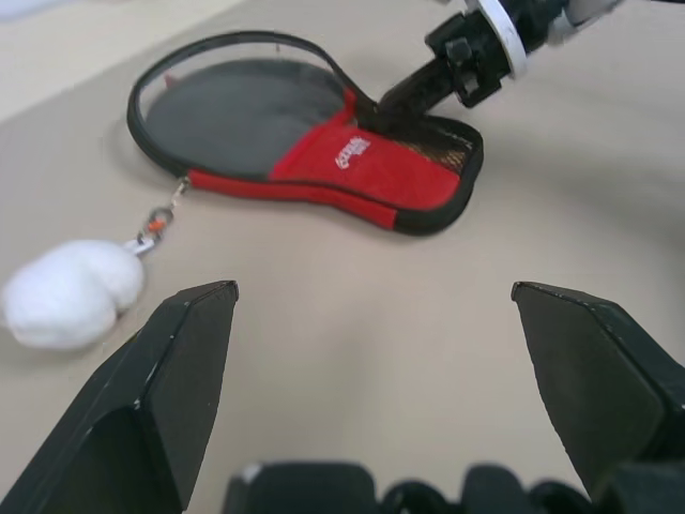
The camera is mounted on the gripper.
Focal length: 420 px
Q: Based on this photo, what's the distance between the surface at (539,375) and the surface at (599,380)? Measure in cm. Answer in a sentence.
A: The direct distance between the surface at (539,375) and the surface at (599,380) works out to 2.2cm.
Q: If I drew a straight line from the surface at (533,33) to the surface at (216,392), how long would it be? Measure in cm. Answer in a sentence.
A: Taking depth into account, the surface at (533,33) and the surface at (216,392) are 29.3cm apart.
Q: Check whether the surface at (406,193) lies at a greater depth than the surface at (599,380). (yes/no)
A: yes
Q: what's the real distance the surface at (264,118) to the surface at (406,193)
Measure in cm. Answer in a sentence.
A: Between the surface at (264,118) and the surface at (406,193), the distance is 13.8cm.
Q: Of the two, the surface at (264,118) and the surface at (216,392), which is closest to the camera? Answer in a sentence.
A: From the camera's viewpoint, the closer of the surface at (264,118) and the surface at (216,392) is the surface at (216,392).
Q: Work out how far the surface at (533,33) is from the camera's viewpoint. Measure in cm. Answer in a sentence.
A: The camera is separated from the surface at (533,33) by 27.1cm.
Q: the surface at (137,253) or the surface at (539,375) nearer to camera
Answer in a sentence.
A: Between the surface at (137,253) and the surface at (539,375), the one more in the foreground is the surface at (539,375).
